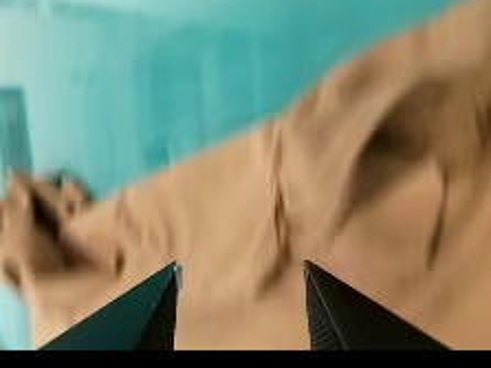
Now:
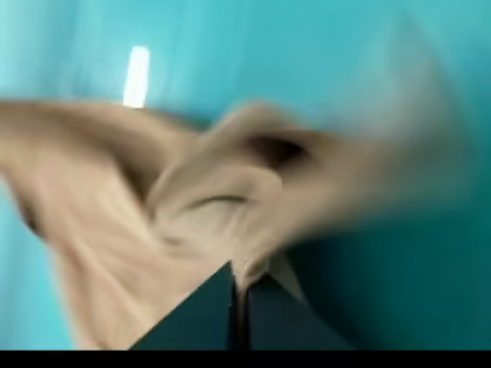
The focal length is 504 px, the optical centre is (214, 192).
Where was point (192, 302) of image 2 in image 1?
on the gripper
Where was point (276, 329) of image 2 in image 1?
on the gripper
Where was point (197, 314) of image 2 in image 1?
on the gripper
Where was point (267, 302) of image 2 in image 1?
on the gripper
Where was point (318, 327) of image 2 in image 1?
on the gripper
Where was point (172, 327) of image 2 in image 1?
on the gripper
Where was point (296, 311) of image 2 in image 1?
on the gripper
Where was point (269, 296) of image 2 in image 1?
on the gripper
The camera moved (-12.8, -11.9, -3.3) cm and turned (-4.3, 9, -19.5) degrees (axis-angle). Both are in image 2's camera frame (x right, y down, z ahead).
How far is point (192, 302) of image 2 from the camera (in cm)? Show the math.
In image 1: it moves with the camera, so can't triangulate
Estimated depth ≈ 15.5 cm
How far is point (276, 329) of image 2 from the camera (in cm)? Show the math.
In image 1: it moves with the camera, so can't triangulate
Estimated depth ≈ 13.6 cm
